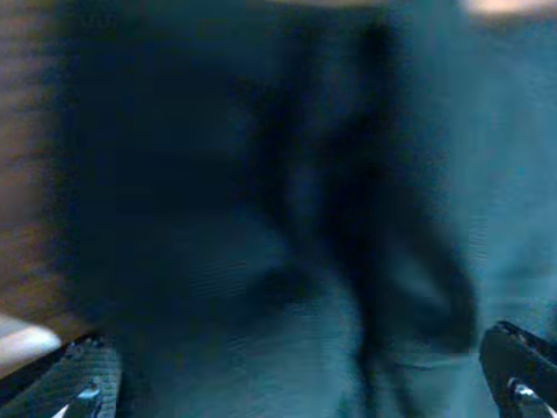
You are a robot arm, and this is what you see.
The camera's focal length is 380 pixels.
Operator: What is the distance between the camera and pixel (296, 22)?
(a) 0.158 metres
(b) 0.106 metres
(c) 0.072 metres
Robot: (b) 0.106 metres
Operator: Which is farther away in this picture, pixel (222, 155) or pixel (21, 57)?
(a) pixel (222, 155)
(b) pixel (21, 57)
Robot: (a) pixel (222, 155)
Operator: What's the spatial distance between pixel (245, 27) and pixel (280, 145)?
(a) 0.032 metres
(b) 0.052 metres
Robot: (a) 0.032 metres
